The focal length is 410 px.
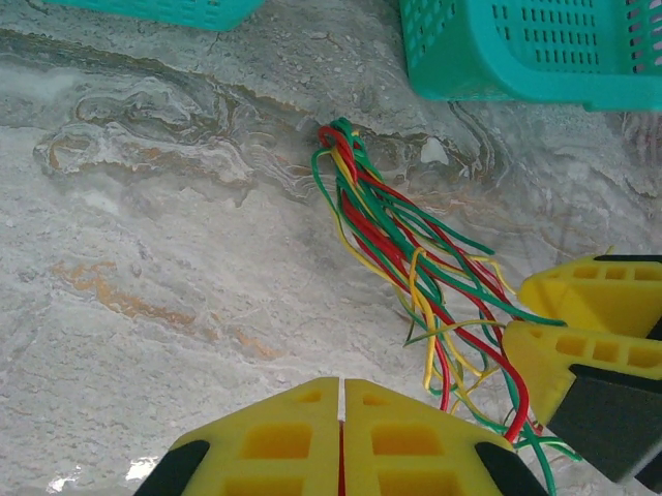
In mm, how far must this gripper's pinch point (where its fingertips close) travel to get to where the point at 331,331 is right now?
153

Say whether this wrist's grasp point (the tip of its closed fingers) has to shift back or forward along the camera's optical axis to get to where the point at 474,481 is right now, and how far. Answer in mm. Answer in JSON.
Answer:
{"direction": "back", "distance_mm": 39}

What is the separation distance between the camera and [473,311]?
11.03 inches

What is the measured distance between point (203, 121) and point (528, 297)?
0.643 ft

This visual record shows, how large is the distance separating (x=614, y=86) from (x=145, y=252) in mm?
241

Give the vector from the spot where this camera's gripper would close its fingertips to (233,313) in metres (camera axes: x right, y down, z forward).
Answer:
(-0.058, 0.001, 0.133)

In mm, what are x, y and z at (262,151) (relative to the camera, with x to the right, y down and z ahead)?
(-42, -56, 233)

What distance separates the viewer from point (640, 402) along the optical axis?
13.3 cm

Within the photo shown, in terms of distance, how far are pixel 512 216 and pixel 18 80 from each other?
0.30 metres

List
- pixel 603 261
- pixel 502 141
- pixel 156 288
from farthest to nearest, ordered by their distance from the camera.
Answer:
pixel 502 141 > pixel 156 288 > pixel 603 261

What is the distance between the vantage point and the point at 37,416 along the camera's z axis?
0.634ft

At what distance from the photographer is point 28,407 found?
7.56 inches

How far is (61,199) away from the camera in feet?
0.65

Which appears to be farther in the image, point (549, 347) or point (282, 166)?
point (282, 166)

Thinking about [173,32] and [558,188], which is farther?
[558,188]

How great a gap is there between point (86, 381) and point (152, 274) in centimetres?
6.1

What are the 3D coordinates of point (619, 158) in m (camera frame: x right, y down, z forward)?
(0.235, -0.075, 0.333)

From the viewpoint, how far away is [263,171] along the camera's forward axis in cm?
23.3

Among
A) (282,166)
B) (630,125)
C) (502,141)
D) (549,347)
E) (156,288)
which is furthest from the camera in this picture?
(630,125)

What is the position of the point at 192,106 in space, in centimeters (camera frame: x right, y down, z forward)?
(-7.8, -7.7, 22.0)

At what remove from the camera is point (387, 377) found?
25.7 cm

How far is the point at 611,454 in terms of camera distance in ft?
0.49

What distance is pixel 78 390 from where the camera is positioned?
0.653 feet

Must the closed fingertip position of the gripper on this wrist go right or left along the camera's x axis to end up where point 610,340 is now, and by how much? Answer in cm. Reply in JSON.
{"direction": "right", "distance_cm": 10.1}

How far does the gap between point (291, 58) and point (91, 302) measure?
174 millimetres

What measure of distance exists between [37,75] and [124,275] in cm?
10.6

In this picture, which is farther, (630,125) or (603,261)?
(630,125)
